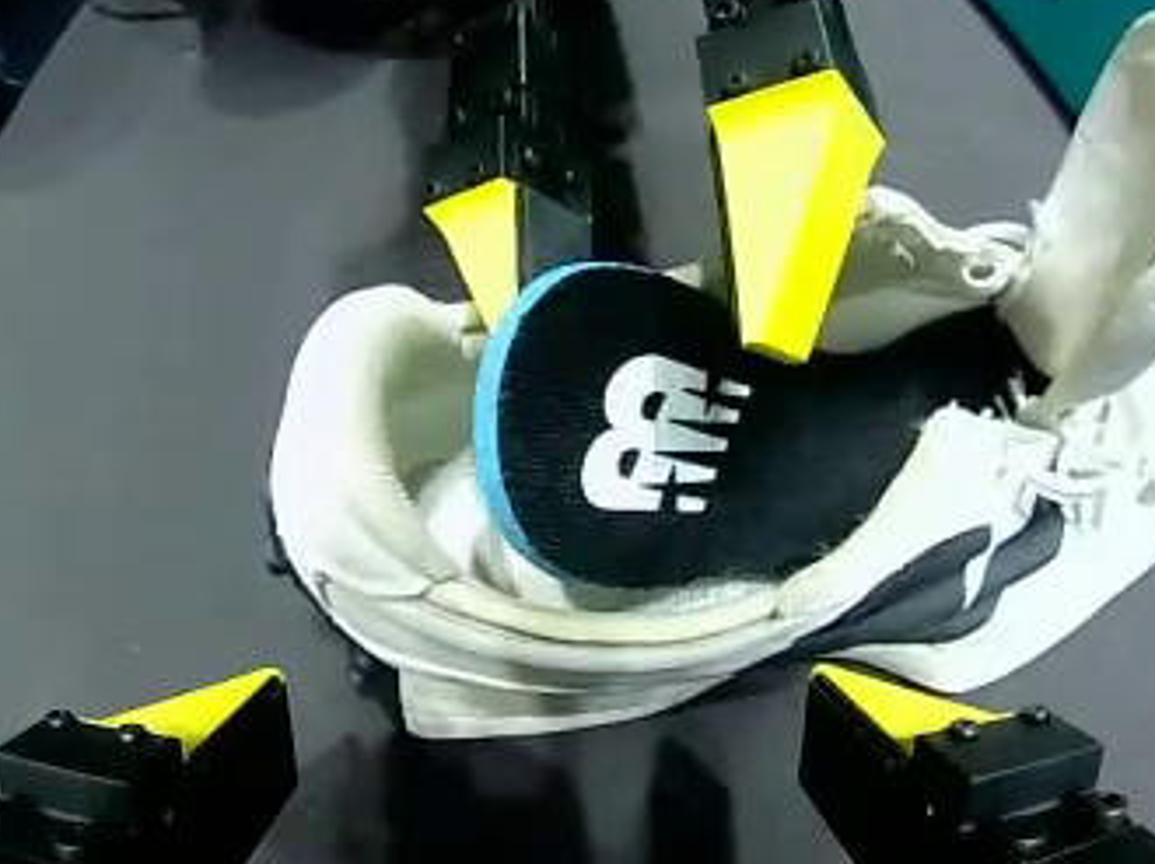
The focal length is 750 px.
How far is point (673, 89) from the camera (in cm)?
31.1
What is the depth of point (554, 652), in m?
0.124
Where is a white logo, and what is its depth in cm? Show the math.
Pixel: (659, 407)
Edge pixels: (640, 509), (686, 366)
Apparent size = √((686 − 640)² + (509 − 366)²) = 150 px
True size ≈ 2.5 cm
Distance from the camera = focal length × true size / apparent size = 750 × 2.5 / 150 = 12.5 cm
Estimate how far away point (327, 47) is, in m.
0.333
